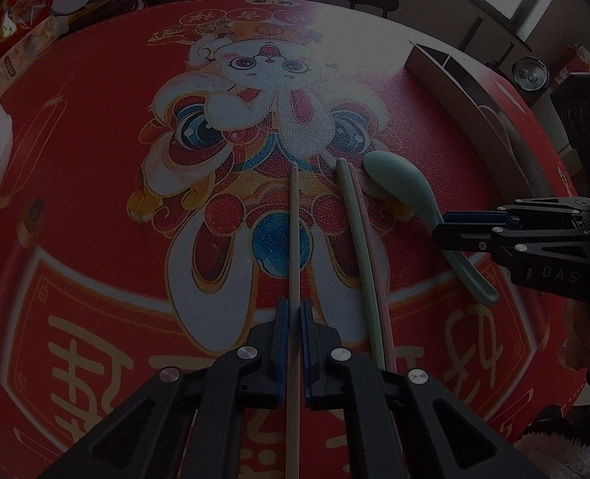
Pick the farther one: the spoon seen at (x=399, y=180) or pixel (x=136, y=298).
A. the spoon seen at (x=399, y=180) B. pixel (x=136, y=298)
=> A.
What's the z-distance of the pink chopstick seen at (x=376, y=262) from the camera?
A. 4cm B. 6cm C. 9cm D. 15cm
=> D.
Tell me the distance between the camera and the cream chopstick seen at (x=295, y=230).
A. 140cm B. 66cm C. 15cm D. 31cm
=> C.
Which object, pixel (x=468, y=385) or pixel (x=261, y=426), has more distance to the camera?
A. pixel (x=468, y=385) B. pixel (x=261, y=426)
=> A.
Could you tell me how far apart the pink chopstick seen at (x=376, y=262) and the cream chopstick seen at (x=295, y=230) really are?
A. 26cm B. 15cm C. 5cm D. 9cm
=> C.
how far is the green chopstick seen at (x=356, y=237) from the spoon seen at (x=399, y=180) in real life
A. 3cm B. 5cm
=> B.
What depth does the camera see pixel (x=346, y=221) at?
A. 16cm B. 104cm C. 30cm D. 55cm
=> A.
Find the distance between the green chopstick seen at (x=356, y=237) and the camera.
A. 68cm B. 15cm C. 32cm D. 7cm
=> B.
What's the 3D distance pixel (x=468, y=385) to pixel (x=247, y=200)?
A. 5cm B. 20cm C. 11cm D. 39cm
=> B.
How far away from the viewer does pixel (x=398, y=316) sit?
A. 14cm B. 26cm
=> A.
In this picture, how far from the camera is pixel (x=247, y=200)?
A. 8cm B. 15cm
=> B.
